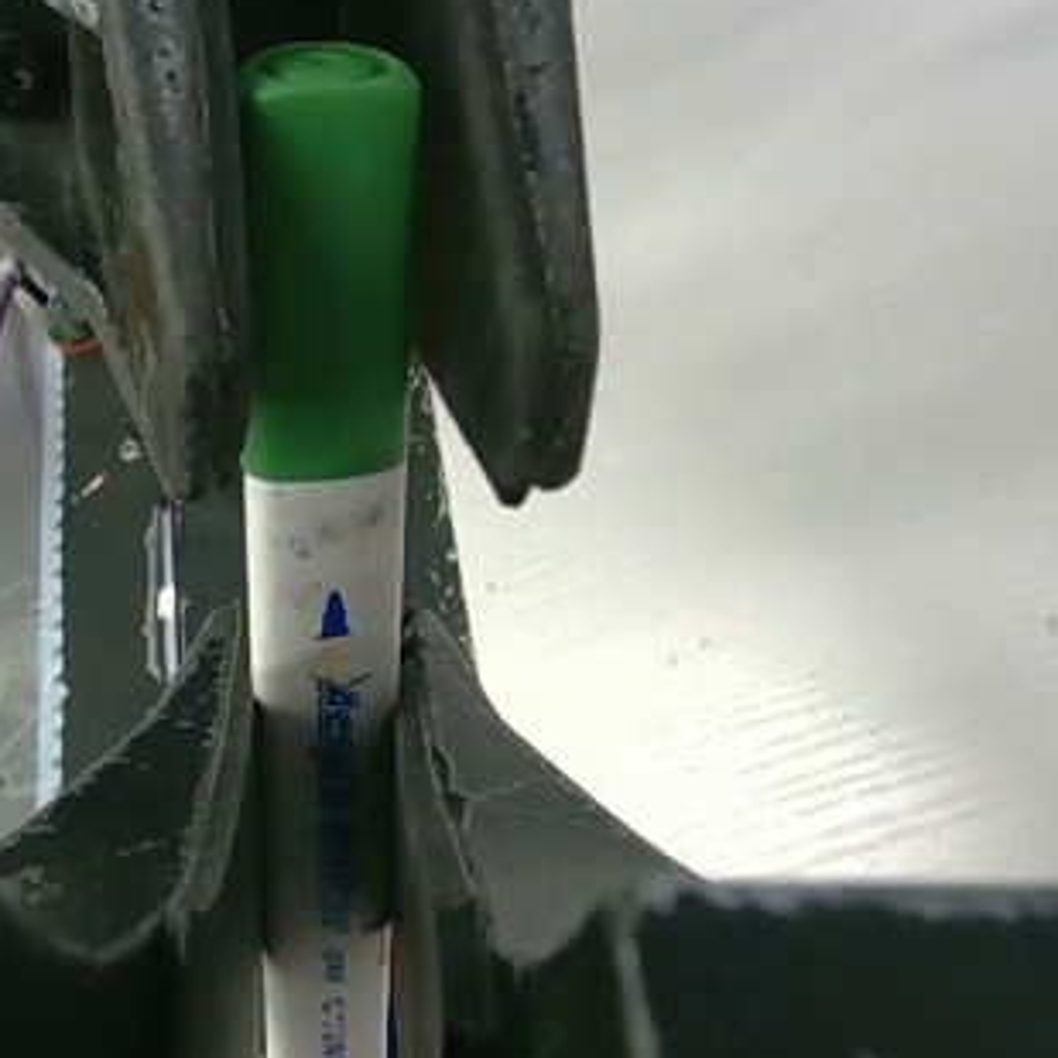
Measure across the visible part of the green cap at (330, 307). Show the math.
Real span ≈ 3.1 cm
Edge pixels: (330, 42), (330, 477)
Apparent span = 477 − 42 = 435 px
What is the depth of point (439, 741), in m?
0.10
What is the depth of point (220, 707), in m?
0.11
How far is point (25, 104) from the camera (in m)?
0.13
